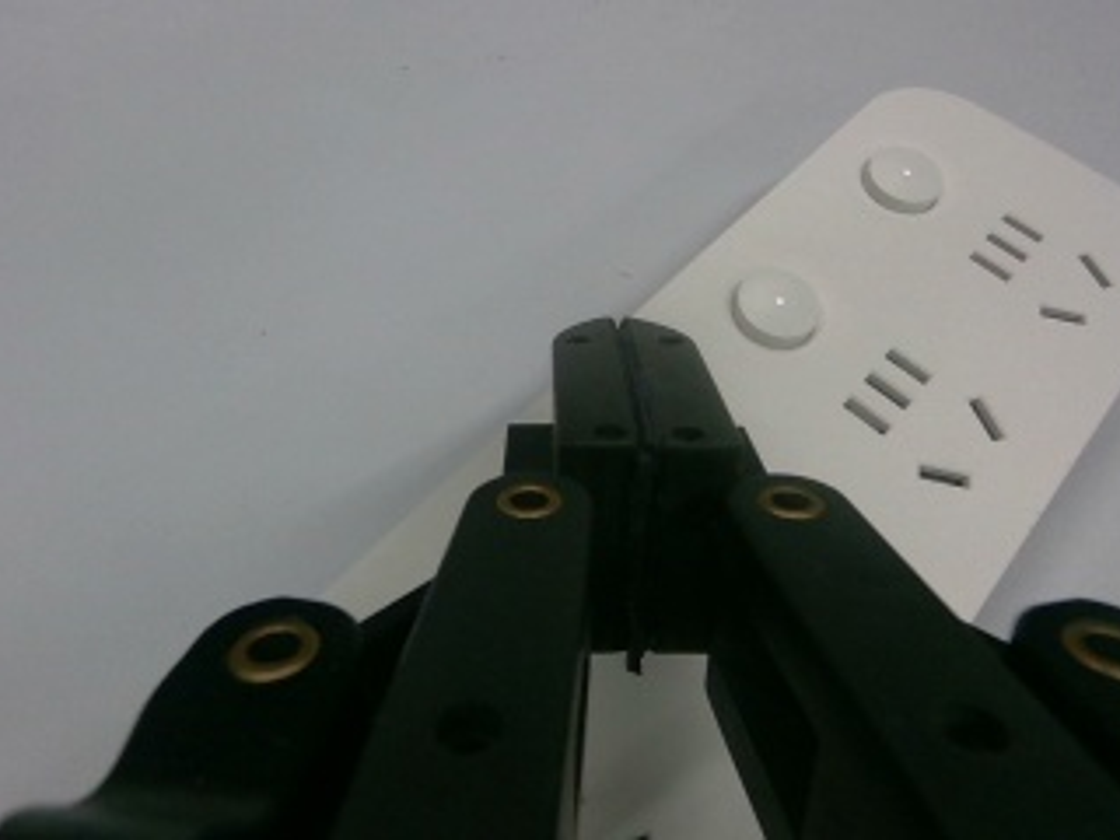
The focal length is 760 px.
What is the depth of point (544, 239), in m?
0.174
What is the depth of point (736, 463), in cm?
8.2
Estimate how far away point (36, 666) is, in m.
0.126
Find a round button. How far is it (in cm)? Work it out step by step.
Pixel: (778, 309)
Edges: (733, 308), (820, 308)
Apparent span = 820 - 733 = 87 px
Actual span: about 1.5 cm
Depth = focal length * actual span / apparent span = 760 * 1.5 / 87 = 13.1 cm
